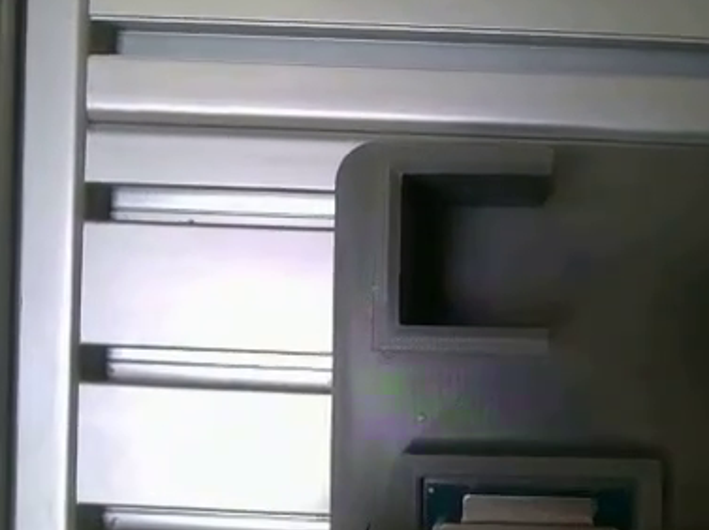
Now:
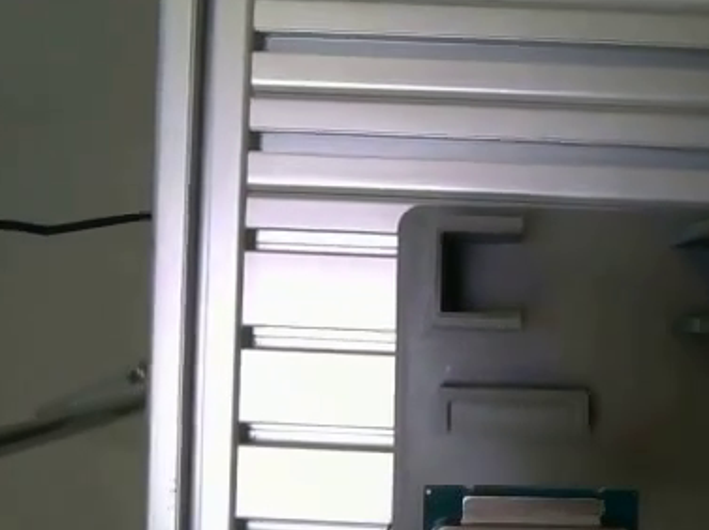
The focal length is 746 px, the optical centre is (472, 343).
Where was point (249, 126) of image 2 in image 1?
[89, 14]
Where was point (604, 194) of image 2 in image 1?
[680, 126]
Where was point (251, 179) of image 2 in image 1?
[95, 103]
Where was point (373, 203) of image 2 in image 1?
[299, 142]
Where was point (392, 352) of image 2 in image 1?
[326, 388]
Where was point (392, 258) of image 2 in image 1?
[328, 233]
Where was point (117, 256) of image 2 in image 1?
hidden
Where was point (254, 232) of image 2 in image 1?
[104, 190]
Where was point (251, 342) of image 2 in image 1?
[98, 372]
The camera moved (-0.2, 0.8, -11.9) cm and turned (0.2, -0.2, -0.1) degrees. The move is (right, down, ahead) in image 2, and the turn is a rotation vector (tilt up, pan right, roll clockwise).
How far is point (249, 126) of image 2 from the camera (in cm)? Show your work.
Same point in image 1: (89, 14)
Lens distortion: small
With the camera's turn undone = (89, 14) rotated by (-0.2, 0.2, 0.1) degrees = (93, 17)
Disparity in x = 93 - 249 = -156 px
Pixels from centre = 93 - 472 = -379 px
Depth = (focal length * move right - pixels from centre * move ahead) / disparity = (746 * (-0.2) - (-379) * (-11.9)) / (-156) = (-149.2 - 4510.1) / (-156) = -4659.3 / (-156) = 29.9 cm
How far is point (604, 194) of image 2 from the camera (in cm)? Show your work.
Same point in image 1: (680, 126)
Lens distortion: small
With the camera's turn undone = (680, 126) rotated by (-0.2, 0.2, 0.1) degrees = (683, 129)
Disparity in x = 683 - 604 = 79 px
Pixels from centre = 683 - 472 = 211 px
Depth = (focal length * move right - pixels from centre * move ahead) / disparity = (746 * (-0.2) - 211 * (-11.9)) / 79 = (-149.2 - (-2510.9)) / 79 = 2361.7 / 79 = 29.9 cm
